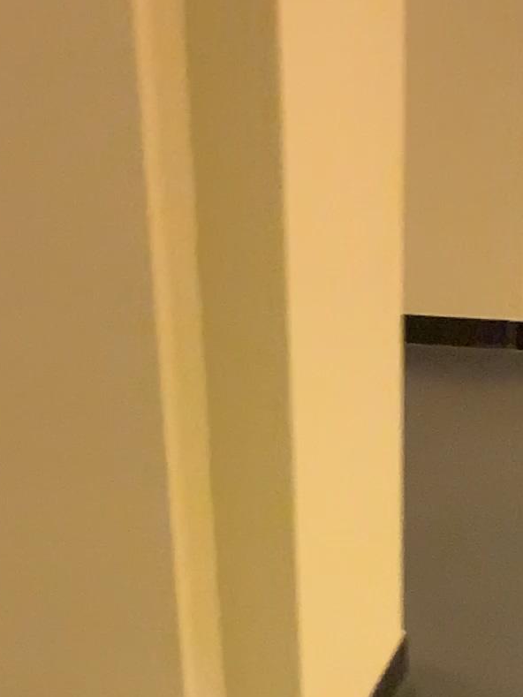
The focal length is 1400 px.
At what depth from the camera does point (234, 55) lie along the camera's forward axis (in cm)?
171

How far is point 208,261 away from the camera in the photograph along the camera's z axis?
1.78m

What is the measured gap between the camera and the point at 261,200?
1758 millimetres

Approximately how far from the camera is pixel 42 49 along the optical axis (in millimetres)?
1687

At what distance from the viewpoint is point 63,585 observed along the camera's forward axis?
75.7 inches

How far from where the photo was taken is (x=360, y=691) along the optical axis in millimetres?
2222

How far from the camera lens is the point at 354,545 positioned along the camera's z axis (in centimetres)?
216

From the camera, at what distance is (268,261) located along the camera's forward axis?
1.78m

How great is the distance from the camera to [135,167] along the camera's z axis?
66.2 inches
